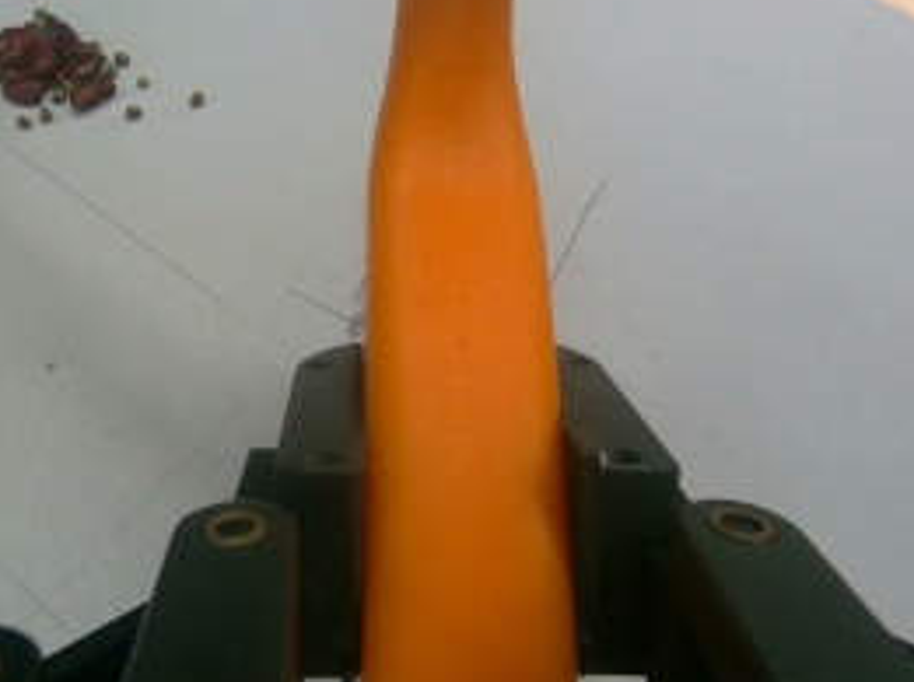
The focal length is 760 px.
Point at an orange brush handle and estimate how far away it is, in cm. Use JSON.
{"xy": [471, 627], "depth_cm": 7.7}
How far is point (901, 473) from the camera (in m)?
0.216
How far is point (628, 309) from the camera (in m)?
0.240
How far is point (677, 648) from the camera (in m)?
0.072
